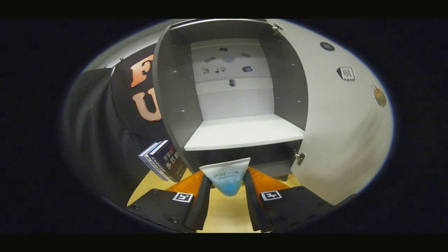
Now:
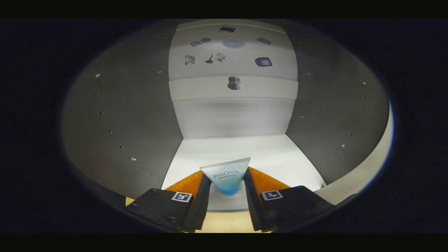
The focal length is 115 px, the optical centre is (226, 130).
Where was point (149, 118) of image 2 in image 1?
[188, 98]
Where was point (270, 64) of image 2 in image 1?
[251, 70]
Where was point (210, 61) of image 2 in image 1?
[218, 71]
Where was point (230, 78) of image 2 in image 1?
[230, 80]
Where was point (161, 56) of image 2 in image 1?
[190, 69]
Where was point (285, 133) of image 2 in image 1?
[273, 113]
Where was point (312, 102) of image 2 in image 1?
[279, 85]
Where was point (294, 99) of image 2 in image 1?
[272, 88]
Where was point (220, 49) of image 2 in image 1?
[222, 64]
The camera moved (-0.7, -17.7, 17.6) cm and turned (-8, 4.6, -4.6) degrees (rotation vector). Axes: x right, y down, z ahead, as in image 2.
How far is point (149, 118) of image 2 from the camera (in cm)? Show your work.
Same point in image 1: (188, 98)
Lens distortion: too large to triangulate
Estimated depth ≈ 19.1 cm
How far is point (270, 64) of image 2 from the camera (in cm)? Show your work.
Same point in image 1: (251, 70)
Lens distortion: too large to triangulate
Estimated depth ≈ 25.1 cm
